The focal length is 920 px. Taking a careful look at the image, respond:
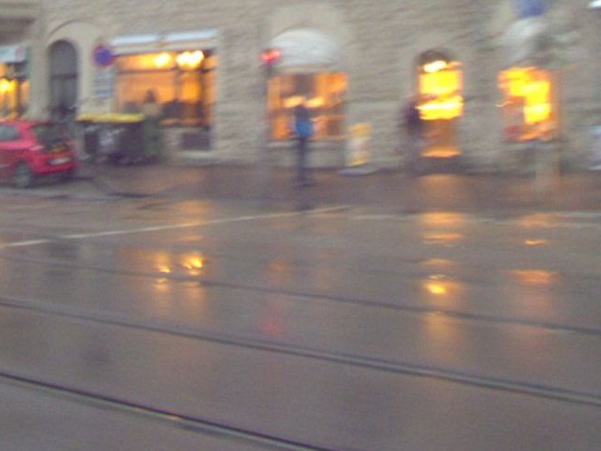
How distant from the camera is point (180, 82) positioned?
102ft

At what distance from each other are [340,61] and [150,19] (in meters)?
6.18

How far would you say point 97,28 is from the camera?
26463 millimetres

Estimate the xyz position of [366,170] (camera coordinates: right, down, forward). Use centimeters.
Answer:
(147, -124, 2172)

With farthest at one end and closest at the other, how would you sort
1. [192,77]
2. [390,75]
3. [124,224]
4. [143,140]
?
[192,77] > [143,140] > [390,75] > [124,224]

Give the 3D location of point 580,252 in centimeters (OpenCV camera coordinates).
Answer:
(288, 24, 1030)

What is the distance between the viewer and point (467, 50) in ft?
69.7

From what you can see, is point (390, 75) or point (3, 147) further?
point (390, 75)

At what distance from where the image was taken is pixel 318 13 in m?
22.9

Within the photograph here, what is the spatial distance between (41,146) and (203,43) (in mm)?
6106

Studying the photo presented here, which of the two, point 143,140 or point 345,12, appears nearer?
point 345,12

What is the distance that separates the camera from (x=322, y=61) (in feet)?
72.9

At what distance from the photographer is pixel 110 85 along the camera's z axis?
71.4 feet

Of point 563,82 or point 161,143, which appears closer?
point 563,82

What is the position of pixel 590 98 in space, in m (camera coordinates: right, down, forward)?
(6.82, -2.98, 22.93)

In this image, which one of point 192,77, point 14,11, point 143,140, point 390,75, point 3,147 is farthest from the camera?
point 192,77

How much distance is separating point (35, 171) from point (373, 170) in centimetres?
791

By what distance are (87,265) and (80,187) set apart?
6.91 meters

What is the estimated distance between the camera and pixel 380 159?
22.5 meters

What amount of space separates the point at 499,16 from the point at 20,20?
47.6ft

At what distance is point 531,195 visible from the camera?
17.7 m

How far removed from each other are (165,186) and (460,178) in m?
6.43

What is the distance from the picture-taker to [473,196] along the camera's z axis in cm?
1771
